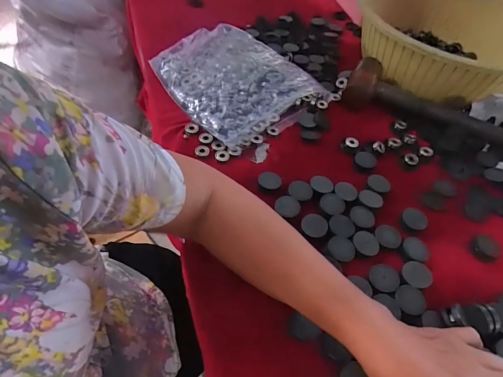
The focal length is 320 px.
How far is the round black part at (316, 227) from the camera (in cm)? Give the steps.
Opposite edges: (300, 225), (328, 225)
Real span ≈ 3.5 cm
Apparent span = 328 − 300 = 28 px
Depth = focal length × real span / apparent span = 320 × 3.5 / 28 = 40.0 cm
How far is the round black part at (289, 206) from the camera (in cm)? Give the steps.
Opposite edges: (274, 206), (300, 206)
Real span ≈ 3.5 cm
Apparent span = 300 − 274 = 26 px
Depth = focal length × real span / apparent span = 320 × 3.5 / 26 = 43.1 cm
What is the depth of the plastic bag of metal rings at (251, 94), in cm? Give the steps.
Opposite edges: (149, 61), (331, 96)
Real span ≈ 34.1 cm
Apparent span = √((331 − 149)² + (96 − 61)²) = 185 px
Depth = focal length × real span / apparent span = 320 × 34.1 / 185 = 59.0 cm
